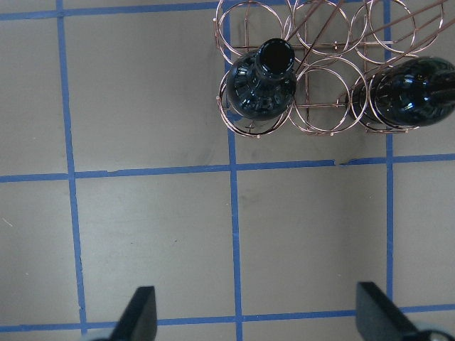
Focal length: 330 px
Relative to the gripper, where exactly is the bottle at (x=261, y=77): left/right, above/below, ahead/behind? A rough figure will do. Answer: 1 centimeter right, then 12 centimeters up, then 10 centimeters forward.
